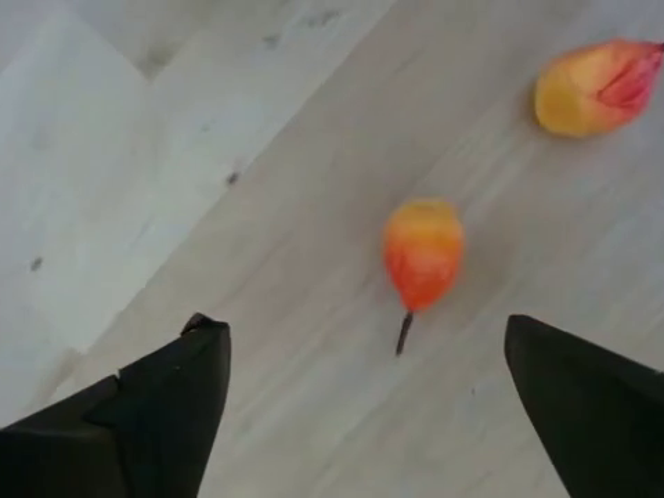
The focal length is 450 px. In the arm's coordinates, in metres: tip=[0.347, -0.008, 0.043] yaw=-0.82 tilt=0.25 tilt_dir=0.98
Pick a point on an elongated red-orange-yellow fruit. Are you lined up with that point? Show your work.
Elongated red-orange-yellow fruit: at (425, 230)
Where the gripper would land: (363, 293)
Gap right in the image ≈ 0.018 m
Gap up in the image ≈ 0.023 m
Image right, in the arm's axes = (cos(yaw), sin(yaw)) = (cos(-0.82), sin(-0.82)) = (0.682, -0.731)
Image up, in the arm's axes = (-sin(yaw), cos(yaw)) = (0.731, 0.682)
Move = gap right * image right + gap up * image up = 0.018 * (0.682, -0.731) + 0.023 * (0.731, 0.682) = (0.029, 0.003) m
Goal = tip + move = (0.347, -0.008) + (0.029, 0.003) = (0.376, -0.005) m
Length of the move = sqrt(0.029^2 + 0.003^2) = 0.029 m
Lined up (within 0.02 m)? 0.029 >= 0.02, so no
